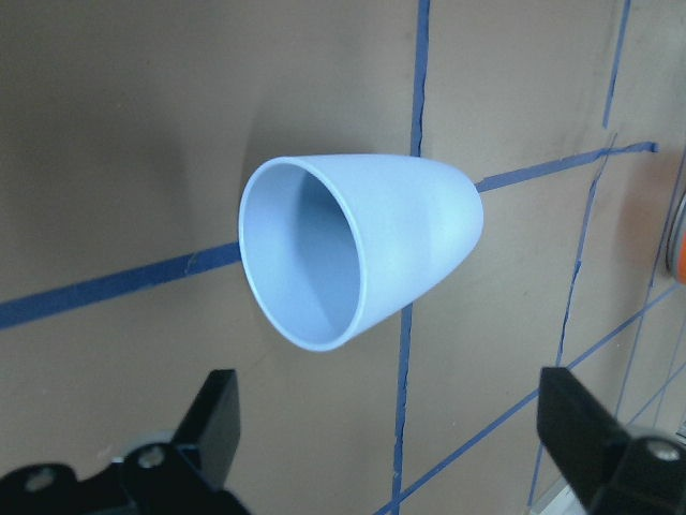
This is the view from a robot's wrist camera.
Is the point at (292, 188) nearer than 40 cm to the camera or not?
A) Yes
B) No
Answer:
A)
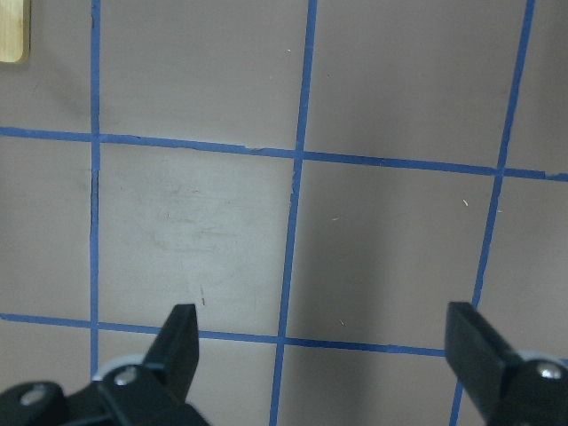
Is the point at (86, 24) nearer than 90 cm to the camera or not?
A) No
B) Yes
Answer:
B)
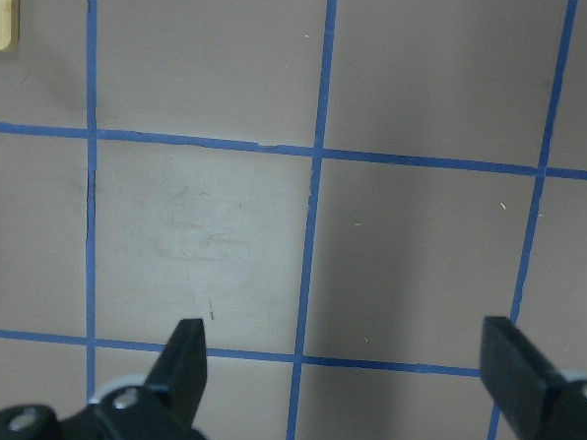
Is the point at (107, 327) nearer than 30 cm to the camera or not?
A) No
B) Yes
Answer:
A)
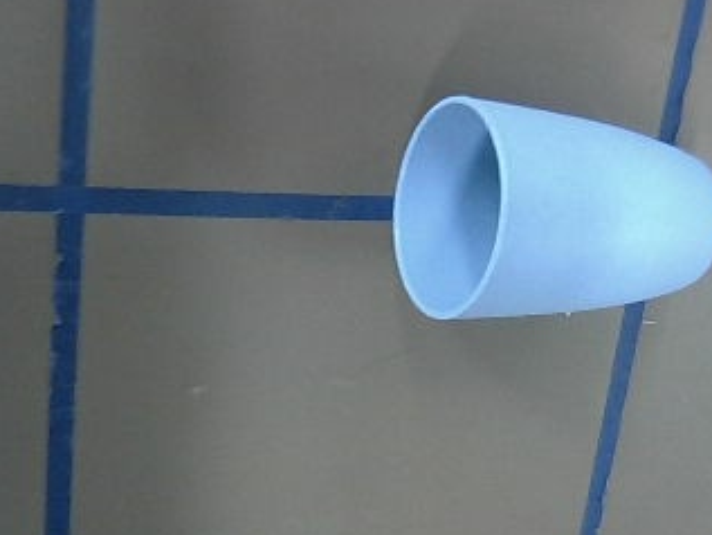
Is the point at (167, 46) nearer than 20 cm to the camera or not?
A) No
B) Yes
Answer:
A)
